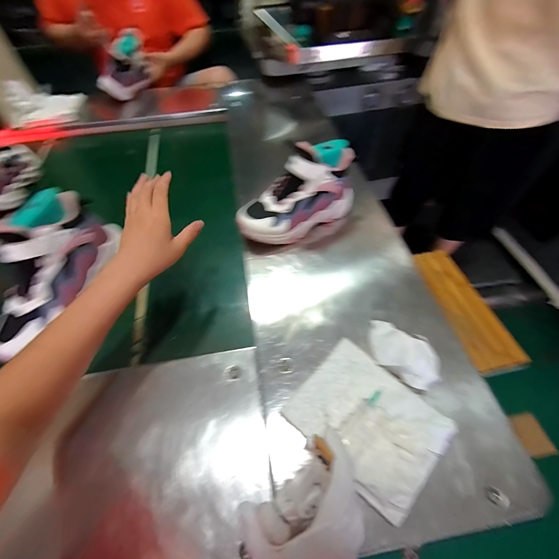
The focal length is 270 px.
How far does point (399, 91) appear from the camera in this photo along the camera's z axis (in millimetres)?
1179

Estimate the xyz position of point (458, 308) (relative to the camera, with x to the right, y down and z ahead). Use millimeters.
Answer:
(499, 80, 764)

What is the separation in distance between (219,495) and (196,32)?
140.0 cm

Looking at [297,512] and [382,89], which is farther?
[382,89]

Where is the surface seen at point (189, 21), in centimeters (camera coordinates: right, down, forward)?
(-35.5, -101.3, 107.5)

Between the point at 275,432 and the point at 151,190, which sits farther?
the point at 151,190

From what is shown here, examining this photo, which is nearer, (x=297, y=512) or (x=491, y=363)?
(x=297, y=512)

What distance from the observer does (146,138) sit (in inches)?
32.55

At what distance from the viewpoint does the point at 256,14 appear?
0.805 meters

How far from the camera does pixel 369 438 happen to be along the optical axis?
0.993 feet

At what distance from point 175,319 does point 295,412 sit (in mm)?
262

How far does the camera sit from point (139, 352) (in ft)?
1.443

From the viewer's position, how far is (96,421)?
1.145 ft

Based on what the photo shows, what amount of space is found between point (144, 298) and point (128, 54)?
0.799 m

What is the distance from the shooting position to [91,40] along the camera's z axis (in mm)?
946

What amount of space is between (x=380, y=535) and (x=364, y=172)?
58.45 inches

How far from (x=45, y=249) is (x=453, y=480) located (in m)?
0.620

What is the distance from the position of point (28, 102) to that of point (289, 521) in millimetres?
1219

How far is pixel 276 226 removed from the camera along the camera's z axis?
489 millimetres

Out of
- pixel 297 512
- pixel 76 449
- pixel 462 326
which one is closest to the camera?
pixel 297 512

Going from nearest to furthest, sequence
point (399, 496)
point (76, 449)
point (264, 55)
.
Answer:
point (399, 496) < point (76, 449) < point (264, 55)

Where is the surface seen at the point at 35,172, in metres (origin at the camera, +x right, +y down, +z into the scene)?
(-0.626, -0.274, 0.703)

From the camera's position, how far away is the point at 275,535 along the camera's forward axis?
23.0cm
